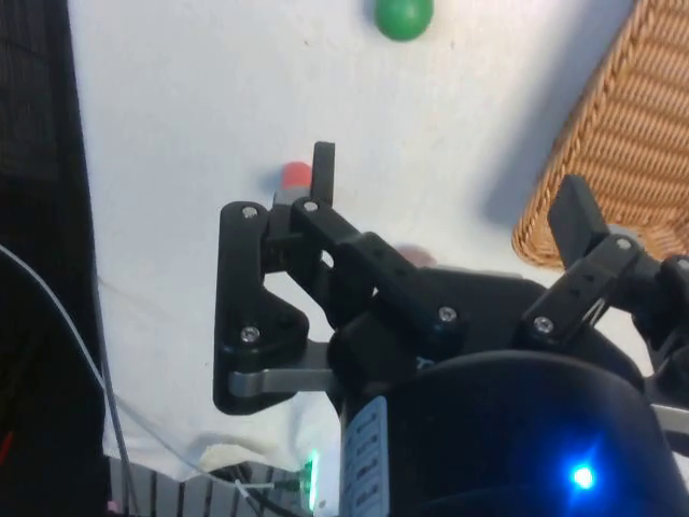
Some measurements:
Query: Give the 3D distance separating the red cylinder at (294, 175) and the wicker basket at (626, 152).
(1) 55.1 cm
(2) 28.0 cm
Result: (2) 28.0 cm
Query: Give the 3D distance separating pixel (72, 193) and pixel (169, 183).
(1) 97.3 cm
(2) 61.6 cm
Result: (1) 97.3 cm
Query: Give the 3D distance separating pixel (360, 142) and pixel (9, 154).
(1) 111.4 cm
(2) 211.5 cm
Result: (1) 111.4 cm
